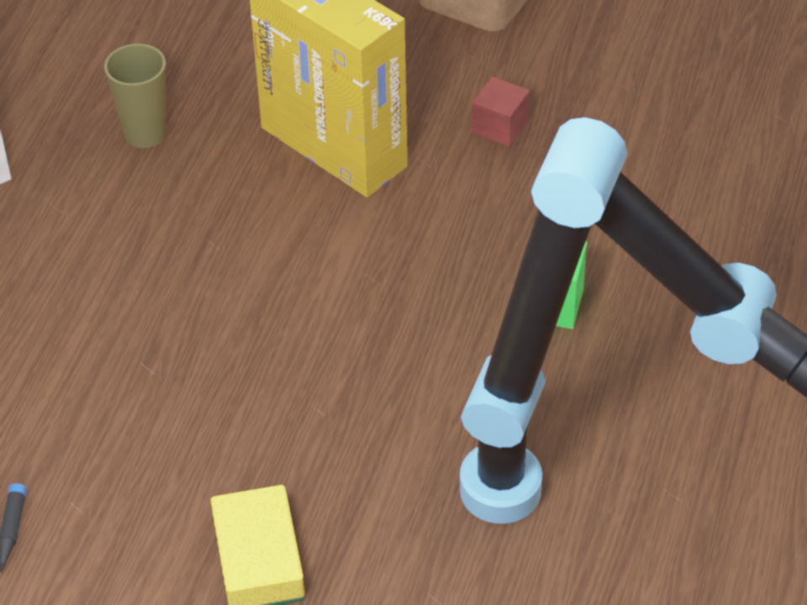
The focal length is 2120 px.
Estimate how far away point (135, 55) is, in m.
2.36
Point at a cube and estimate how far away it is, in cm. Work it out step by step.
Position in the image: (500, 111)
Opposite edges: (490, 138), (510, 83)
Span in pixels = √((510 − 490)² + (138 − 83)²) = 59 px
True span ≈ 6.6 cm
Distance from the camera = focal length × true span / span in pixels = 2120 × 6.6 / 59 = 237.2 cm
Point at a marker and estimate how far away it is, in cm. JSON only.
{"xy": [11, 521], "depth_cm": 203.5}
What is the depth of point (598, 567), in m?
2.01
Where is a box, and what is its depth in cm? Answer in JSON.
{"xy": [334, 85], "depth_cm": 224.6}
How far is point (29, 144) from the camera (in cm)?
240.0
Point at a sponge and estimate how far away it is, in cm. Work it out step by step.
Position in the image: (258, 547)
Opposite edges: (220, 555), (295, 542)
Span in pixels = √((295 − 220)² + (555 − 542)²) = 76 px
True span ≈ 7.1 cm
Distance from the camera = focal length × true span / span in pixels = 2120 × 7.1 / 76 = 198.1 cm
